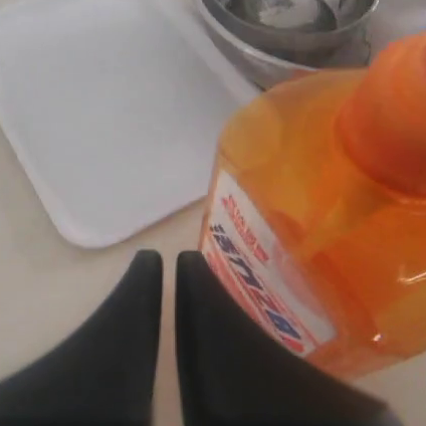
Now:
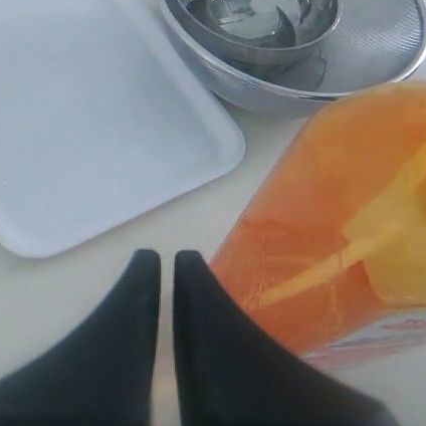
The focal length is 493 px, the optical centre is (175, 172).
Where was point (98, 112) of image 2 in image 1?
[147, 112]
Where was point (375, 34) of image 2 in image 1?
[418, 12]
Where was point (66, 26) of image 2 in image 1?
[113, 36]
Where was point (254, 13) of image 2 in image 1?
[292, 4]
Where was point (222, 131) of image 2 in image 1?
hidden
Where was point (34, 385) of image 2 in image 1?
on the gripper
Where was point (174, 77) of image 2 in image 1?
[217, 74]
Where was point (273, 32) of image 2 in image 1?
[313, 19]
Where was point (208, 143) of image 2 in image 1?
hidden
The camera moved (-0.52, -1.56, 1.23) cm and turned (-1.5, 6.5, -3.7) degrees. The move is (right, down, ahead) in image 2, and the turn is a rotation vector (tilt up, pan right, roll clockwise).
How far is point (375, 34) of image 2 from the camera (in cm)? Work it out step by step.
In image 1: (418, 12)
Lens distortion: small
Without the rotation = (418, 12) rotated by (1.5, -6.5, 3.7) degrees = (363, 19)
Parallax in y = 19 - 34 = -15 px
Pixels from centre = 19 - 172 = -153 px
Depth = (focal length · move down - pixels from centre · move ahead) / parallax = (493 · (-1.56) - (-153) · 1.23) / (-15) = (-769.08 - (-188.19)) / (-15) = -580.89 / (-15) = 38.7 cm
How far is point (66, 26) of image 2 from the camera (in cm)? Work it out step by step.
In image 1: (113, 36)
Lens distortion: small
Without the rotation = (113, 36) rotated by (1.5, -6.5, 3.7) degrees = (64, 13)
Parallax in y = 13 - 26 = -13 px
Pixels from centre = 13 - 172 = -159 px
Depth = (focal length · move down - pixels from centre · move ahead) / parallax = (493 · (-1.56) - (-159) · 1.23) / (-13) = (-769.08 - (-195.57)) / (-13) = -573.51 / (-13) = 44.1 cm
